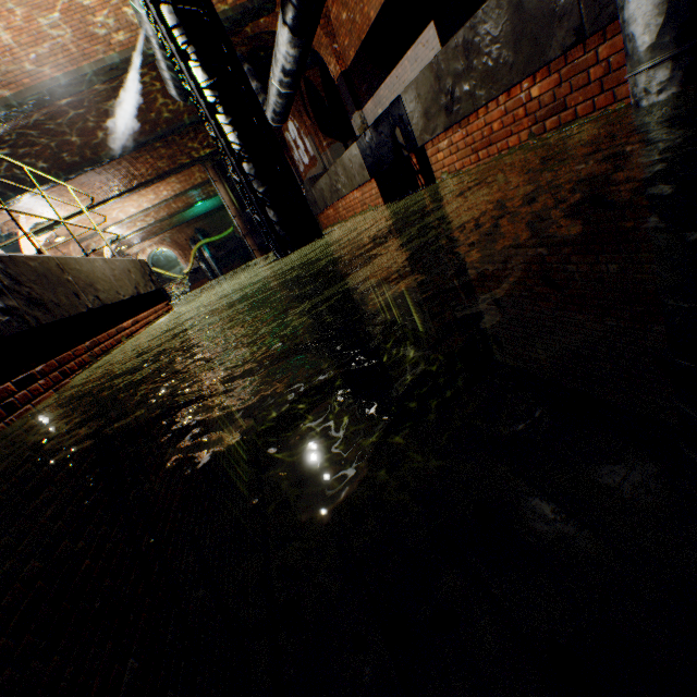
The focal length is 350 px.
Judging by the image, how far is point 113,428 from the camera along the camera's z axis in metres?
3.33

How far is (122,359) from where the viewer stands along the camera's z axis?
4242 mm

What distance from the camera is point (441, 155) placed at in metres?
4.56

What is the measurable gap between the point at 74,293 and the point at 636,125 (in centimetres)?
520

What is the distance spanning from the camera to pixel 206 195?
2655 cm

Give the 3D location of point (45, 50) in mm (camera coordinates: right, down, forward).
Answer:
(-6422, -6307, 7379)

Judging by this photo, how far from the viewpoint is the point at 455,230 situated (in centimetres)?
513

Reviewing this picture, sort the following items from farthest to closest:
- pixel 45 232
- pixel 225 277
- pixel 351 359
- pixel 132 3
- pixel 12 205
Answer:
pixel 225 277, pixel 45 232, pixel 12 205, pixel 132 3, pixel 351 359

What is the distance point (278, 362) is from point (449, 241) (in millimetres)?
11257

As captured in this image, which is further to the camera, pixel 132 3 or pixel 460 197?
pixel 132 3

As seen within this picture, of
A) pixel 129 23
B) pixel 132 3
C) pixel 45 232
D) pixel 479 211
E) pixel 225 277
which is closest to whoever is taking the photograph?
pixel 479 211

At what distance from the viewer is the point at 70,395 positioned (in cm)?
299

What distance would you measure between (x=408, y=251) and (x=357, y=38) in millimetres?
6054

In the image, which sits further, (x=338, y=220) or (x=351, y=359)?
(x=338, y=220)

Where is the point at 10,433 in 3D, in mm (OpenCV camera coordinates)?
(-2185, 552, 2252)

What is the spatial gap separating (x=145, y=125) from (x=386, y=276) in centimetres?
1072

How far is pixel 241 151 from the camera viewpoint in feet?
17.1

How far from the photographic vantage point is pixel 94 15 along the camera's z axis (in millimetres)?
7242

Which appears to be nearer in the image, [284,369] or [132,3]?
[132,3]

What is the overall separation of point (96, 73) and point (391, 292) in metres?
8.77

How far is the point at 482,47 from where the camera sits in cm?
319

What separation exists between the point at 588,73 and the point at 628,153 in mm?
666

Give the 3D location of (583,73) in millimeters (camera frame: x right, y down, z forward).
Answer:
(1785, -2091, 2650)
